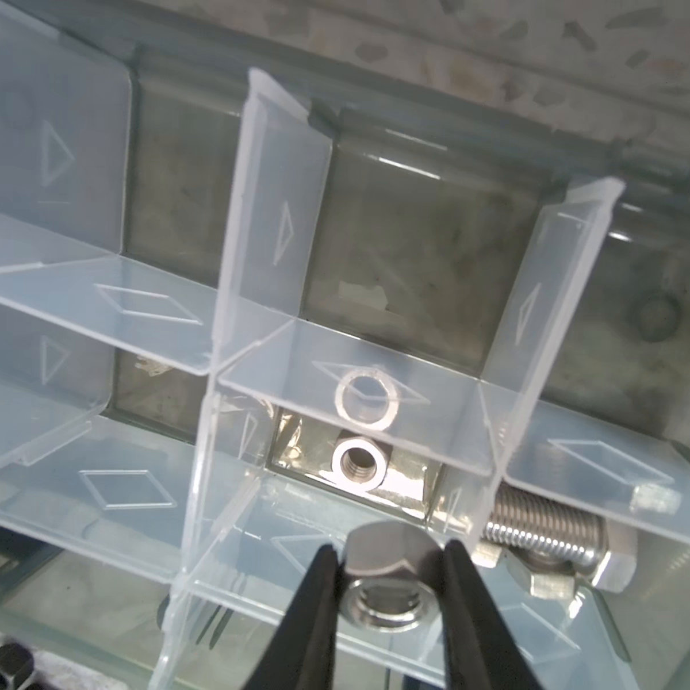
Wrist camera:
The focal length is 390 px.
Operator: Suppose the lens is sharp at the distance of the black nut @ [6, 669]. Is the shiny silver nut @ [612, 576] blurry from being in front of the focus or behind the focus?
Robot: In front of the focus
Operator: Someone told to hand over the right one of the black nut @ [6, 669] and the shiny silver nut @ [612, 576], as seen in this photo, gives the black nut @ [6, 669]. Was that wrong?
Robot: Yes
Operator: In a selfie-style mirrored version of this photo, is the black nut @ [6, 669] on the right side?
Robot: Yes
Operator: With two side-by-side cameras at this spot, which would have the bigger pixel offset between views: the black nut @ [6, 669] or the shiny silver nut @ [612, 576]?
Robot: The shiny silver nut
